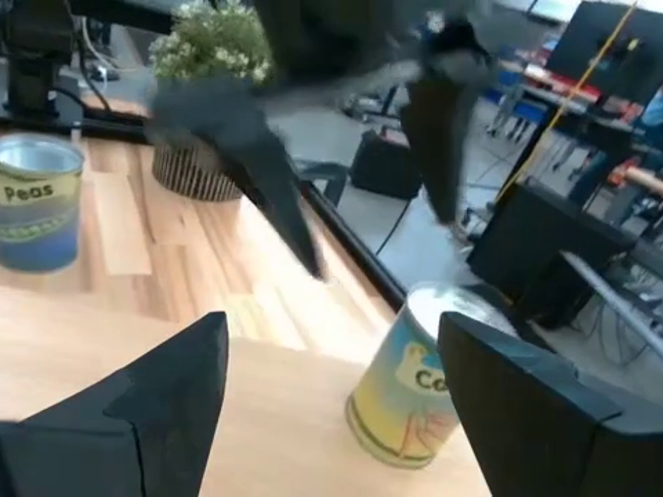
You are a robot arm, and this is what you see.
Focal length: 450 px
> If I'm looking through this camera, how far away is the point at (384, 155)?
Approximately 9.8 feet.
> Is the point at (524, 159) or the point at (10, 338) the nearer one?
The point at (10, 338).
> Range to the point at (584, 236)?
Approximately 7.1 feet.
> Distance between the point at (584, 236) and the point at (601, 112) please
Approximately 2.4 feet.
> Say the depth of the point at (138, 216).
Approximately 1.6 feet.
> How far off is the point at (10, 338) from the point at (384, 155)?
Approximately 9.4 feet.
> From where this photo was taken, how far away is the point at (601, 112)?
Approximately 7.9 feet.
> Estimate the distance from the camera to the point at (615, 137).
Approximately 8.2 feet.
